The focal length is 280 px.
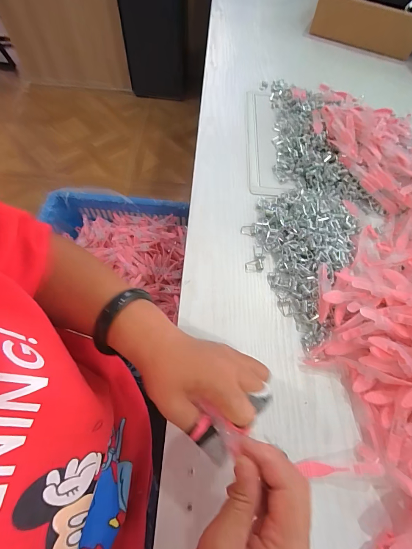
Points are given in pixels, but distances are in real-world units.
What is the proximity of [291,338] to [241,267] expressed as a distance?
0.113m

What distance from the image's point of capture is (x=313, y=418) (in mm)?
301

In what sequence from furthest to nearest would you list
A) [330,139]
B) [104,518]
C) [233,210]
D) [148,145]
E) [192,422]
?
[148,145], [330,139], [233,210], [104,518], [192,422]

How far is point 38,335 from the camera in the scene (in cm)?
24.2

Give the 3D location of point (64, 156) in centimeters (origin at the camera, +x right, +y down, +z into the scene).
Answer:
(-81.8, -68.6, 165.4)

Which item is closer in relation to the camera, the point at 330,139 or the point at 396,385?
the point at 396,385

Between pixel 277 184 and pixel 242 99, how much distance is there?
274 mm

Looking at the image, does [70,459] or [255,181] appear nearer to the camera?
[70,459]

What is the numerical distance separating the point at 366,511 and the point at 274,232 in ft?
1.030

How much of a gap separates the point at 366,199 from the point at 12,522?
54.6 centimetres

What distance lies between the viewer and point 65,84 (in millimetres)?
1915

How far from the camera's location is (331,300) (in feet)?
1.074

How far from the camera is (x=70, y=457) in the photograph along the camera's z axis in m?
0.226

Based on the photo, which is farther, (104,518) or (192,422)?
(104,518)

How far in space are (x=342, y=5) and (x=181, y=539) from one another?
44.58 inches

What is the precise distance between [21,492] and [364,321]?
13.66 inches

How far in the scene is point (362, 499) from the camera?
10.59 inches

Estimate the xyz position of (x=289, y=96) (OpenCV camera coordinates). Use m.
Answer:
(0.177, -0.377, 0.598)

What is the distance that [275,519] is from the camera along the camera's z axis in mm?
172

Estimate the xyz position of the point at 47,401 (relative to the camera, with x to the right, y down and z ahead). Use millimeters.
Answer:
(-117, 94, 213)

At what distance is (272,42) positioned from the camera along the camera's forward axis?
0.800 meters

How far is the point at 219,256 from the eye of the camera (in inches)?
15.65

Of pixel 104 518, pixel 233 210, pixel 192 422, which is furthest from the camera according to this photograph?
pixel 233 210
